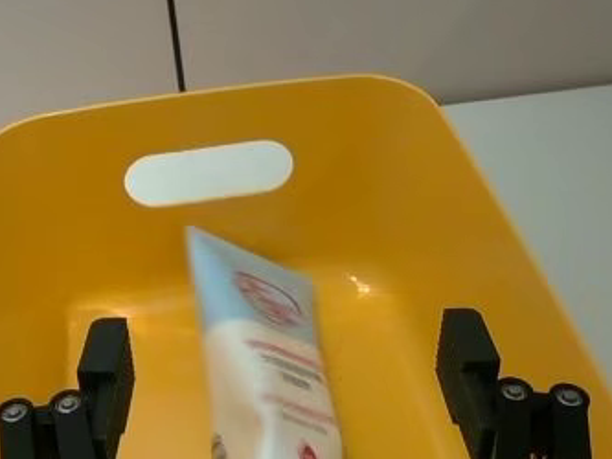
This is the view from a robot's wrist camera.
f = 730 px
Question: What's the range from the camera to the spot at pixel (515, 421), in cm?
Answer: 14.5 cm

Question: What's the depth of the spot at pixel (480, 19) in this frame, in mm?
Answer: 422 mm

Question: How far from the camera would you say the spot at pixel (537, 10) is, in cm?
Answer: 42.6 cm

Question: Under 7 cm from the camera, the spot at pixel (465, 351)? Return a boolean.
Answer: False

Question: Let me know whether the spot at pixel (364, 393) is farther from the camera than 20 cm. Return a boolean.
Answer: True

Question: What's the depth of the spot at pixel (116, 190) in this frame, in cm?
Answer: 30.3 cm

